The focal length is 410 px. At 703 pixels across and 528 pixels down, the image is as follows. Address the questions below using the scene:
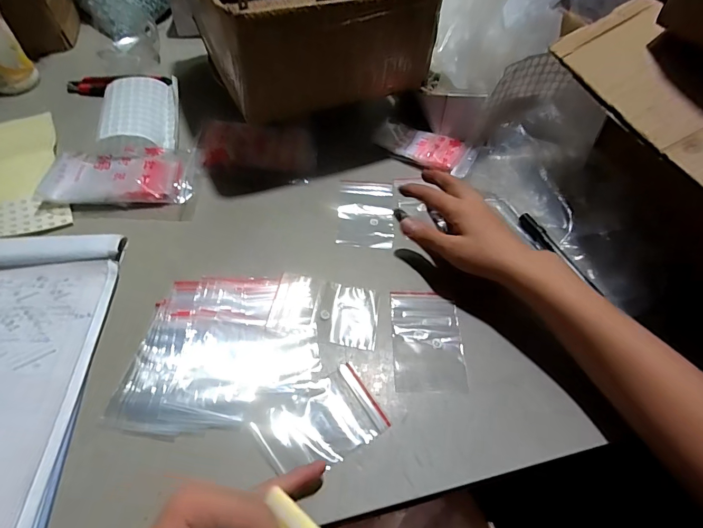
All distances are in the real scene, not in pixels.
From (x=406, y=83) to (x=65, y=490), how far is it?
1.747ft

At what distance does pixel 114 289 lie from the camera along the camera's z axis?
416mm

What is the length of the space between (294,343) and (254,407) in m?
0.07

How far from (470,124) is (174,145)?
401 millimetres

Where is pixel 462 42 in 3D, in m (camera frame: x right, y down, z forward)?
(0.135, -0.270, 0.497)

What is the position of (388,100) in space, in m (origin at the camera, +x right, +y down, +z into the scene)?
(0.058, -0.253, 0.631)

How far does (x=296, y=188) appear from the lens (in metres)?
0.52

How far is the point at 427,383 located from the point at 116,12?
769 millimetres

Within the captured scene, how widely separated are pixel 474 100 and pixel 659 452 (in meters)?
0.43

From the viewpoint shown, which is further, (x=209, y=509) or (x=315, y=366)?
(x=315, y=366)

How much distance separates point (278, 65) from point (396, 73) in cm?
14.9

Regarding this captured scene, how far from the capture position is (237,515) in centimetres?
24.9

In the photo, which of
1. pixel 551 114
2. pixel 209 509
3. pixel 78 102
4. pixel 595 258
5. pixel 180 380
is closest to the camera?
pixel 209 509

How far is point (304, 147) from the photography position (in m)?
0.55

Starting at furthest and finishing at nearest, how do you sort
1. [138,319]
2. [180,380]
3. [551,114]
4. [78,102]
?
[78,102], [551,114], [138,319], [180,380]

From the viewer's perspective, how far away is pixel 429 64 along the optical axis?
506 millimetres

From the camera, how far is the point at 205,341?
387 millimetres

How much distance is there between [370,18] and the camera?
1.395 feet

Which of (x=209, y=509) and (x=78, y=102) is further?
(x=78, y=102)

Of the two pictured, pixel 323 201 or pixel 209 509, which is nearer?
pixel 209 509

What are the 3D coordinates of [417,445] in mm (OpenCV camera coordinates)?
(56, 154, 346)

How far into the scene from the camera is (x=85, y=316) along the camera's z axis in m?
0.39

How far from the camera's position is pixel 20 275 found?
41.5cm
